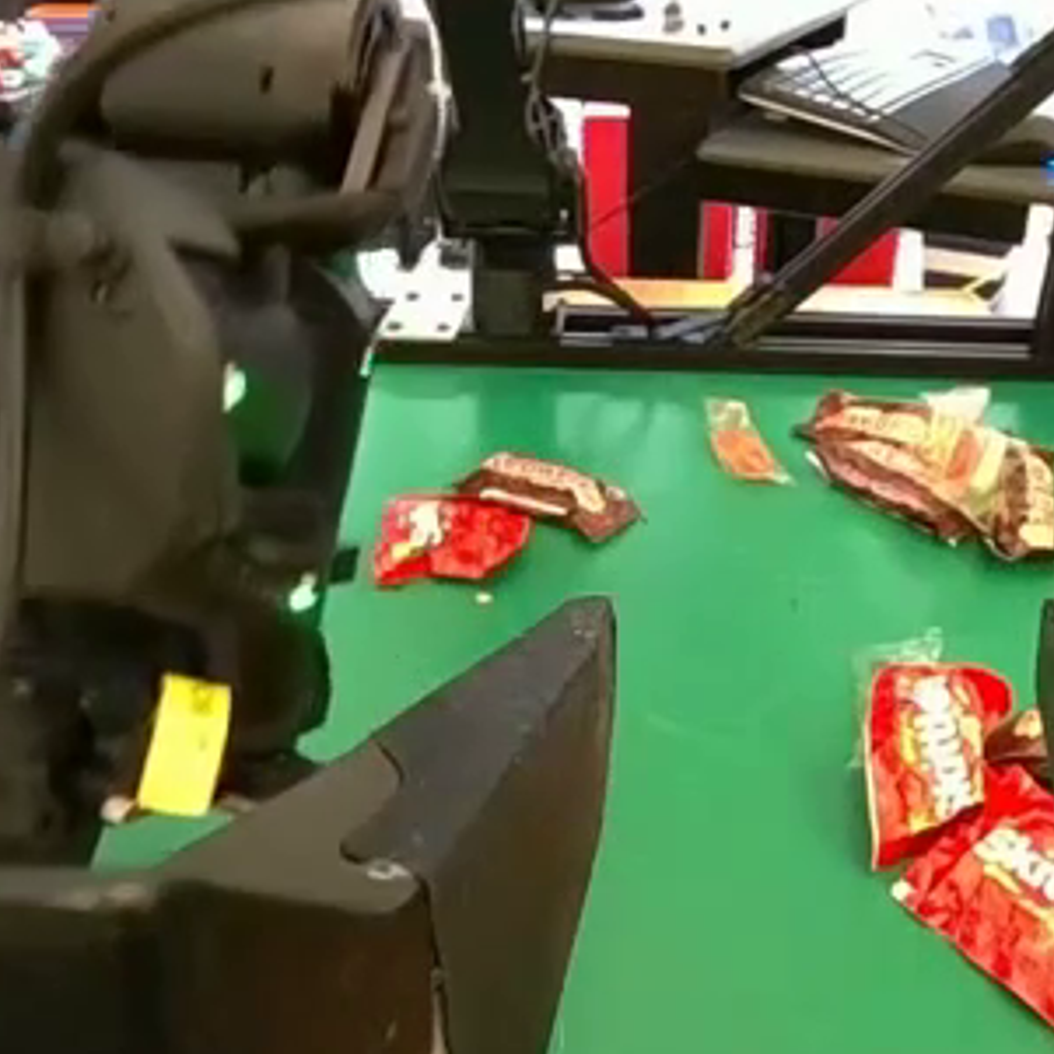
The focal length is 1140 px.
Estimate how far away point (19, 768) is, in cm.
21.4
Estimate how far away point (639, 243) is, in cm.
108.7
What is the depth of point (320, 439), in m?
0.233
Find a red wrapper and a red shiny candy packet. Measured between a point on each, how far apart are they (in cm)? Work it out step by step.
Red wrapper: at (453, 537), depth ~ 53.0 cm
Red shiny candy packet: at (936, 705), depth ~ 40.1 cm
Offset across the image ~ 20.3 cm
Depth offset = 53.0 - 40.1 = 12.9 cm
Straight-line distance = sqrt(offset across the image**2 + depth offset**2) = sqrt(20.3**2 + 12.9**2) = 24.1 cm
